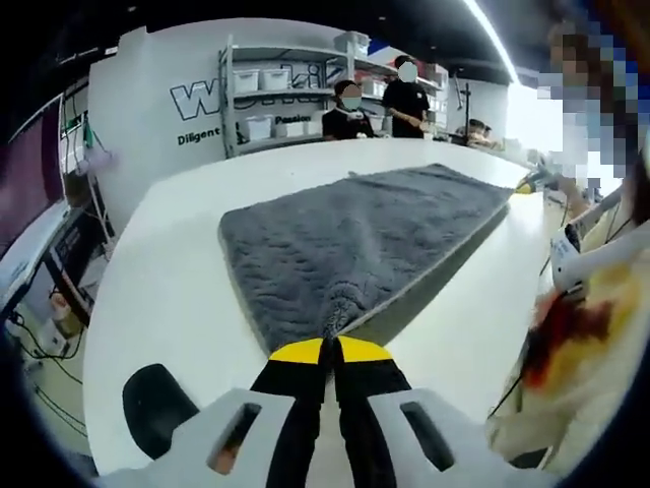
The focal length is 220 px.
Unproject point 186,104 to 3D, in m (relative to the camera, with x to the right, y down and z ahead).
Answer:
(-1.628, -1.598, 1.674)

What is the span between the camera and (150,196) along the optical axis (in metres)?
0.563

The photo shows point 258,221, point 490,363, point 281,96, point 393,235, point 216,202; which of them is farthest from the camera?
point 281,96

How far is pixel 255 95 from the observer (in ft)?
5.405

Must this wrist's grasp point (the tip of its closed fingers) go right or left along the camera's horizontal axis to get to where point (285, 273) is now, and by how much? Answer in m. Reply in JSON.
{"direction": "left", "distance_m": 0.036}

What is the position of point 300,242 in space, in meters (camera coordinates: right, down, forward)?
(-0.031, -0.001, 0.233)

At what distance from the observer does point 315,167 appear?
633 millimetres

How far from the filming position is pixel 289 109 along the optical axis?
2488 millimetres

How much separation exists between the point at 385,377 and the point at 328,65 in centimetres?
353.2

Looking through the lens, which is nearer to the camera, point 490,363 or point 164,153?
point 490,363

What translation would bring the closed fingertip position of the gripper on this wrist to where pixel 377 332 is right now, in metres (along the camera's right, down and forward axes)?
(0.042, 0.022, 0.037)

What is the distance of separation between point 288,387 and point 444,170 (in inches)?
26.18

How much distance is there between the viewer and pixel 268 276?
0.193 m

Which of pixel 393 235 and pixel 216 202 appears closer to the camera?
pixel 393 235

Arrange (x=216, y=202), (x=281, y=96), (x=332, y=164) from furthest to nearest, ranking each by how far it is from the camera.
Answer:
(x=281, y=96), (x=332, y=164), (x=216, y=202)

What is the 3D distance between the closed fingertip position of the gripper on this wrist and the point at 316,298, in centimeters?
3.7

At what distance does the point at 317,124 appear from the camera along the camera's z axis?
7.516 ft

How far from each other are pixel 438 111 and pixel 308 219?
5077 mm

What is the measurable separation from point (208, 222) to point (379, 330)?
13.12 inches

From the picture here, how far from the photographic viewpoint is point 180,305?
0.182m

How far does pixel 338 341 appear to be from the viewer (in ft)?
0.338

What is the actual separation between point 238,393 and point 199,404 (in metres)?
0.096

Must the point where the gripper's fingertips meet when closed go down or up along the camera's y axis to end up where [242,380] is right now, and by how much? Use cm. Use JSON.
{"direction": "down", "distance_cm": 4.9}

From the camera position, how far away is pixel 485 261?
22.5 cm

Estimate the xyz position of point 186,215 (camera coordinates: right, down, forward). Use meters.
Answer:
(-0.301, -0.061, 0.382)

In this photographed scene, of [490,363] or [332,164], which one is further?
[332,164]

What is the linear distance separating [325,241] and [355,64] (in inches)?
131.61
